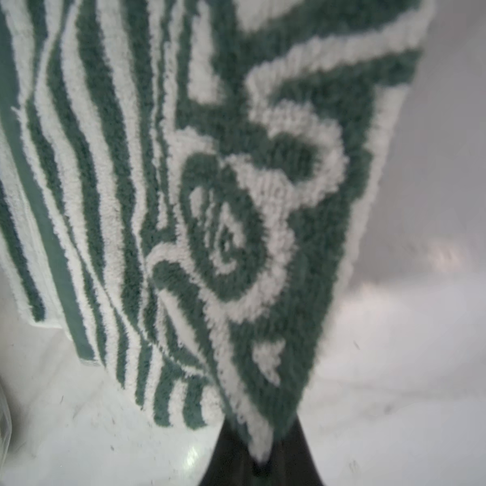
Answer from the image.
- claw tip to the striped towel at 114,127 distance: 0.105 metres
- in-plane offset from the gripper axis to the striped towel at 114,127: left 0.055 metres and up 0.079 metres
